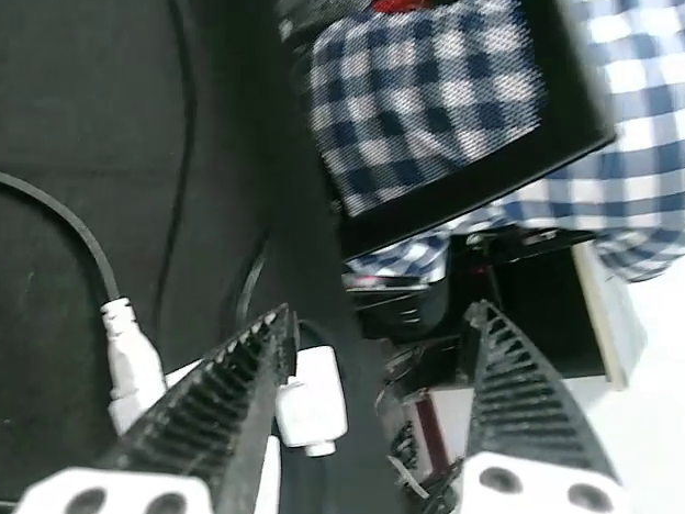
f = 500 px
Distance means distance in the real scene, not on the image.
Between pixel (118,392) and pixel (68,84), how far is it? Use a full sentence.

The 3D distance between pixel (68,84) and pixel (118,392) comes to 5.5 in.

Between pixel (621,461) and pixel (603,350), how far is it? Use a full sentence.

The 3D distance between pixel (603,350) and pixel (621,461) comes to 10.5 in.

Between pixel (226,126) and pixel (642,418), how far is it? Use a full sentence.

The 3D distance between pixel (642,418) and pixel (226,126) comes to 50.5 in.

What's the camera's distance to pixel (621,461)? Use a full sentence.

In this image, the depth of pixel (621,461) is roughly 46.9 in.

